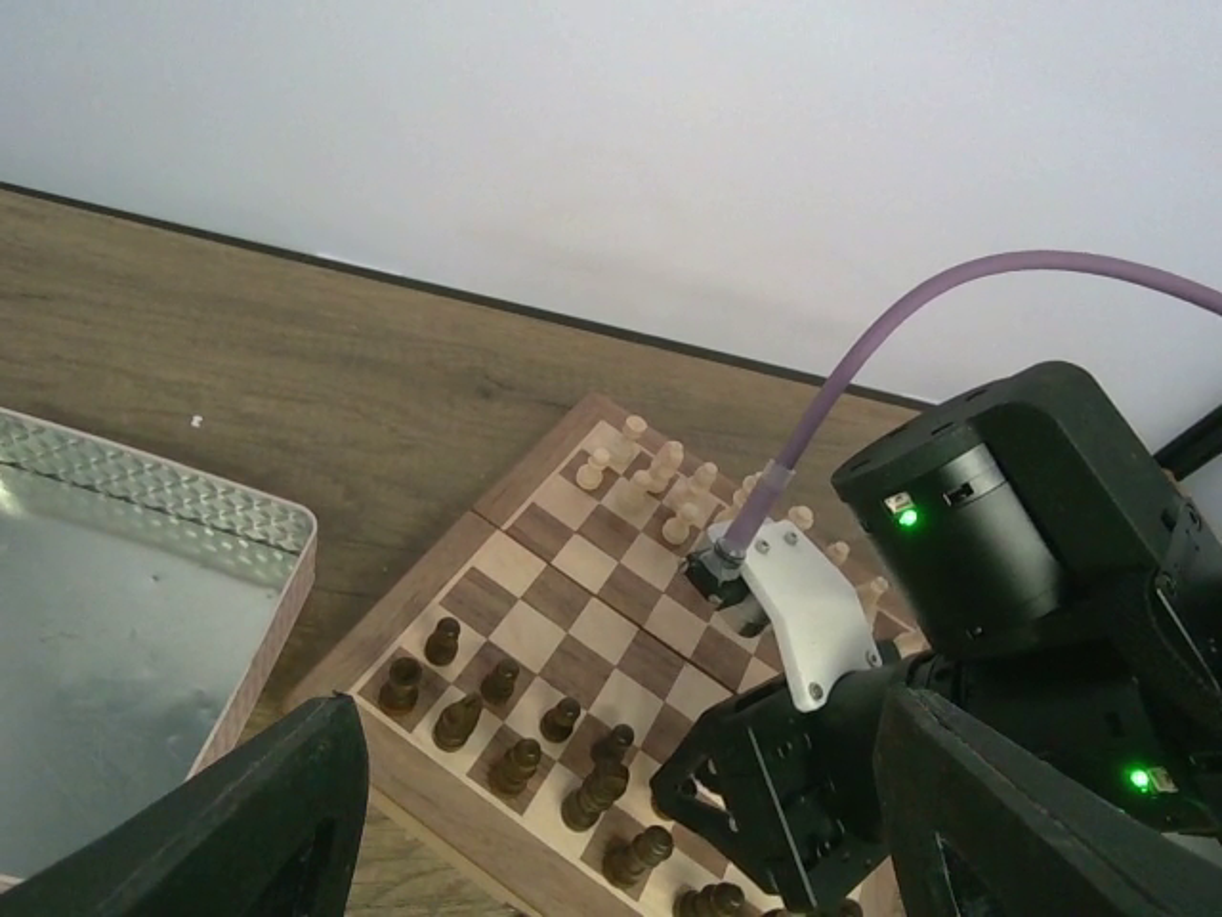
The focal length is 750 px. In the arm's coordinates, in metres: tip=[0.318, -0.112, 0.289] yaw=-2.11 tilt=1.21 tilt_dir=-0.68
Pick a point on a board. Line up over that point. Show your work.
Board: at (558, 577)
Where the gripper would land: below the image
Error right in the image ≈ 0.053 m
Error up in the image ≈ 0.196 m
Image right, in the arm's axes = (cos(yaw), sin(yaw)) = (cos(-2.11), sin(-2.11)) = (-0.513, -0.858)
Image up, in the arm's axes = (-sin(yaw), cos(yaw)) = (0.858, -0.513)
Move = error right · image right + error up · image up = 0.053 · (-0.513, -0.858) + 0.196 · (0.858, -0.513) = (0.141, -0.146) m
Target = tip + move = (0.318, -0.112) + (0.141, -0.146) = (0.459, -0.258) m
Length of the move = √(0.141² + (-0.146)²) = 0.203 m
Lined up before the move (within 0.02 m)? 0.203 ≥ 0.02, so no
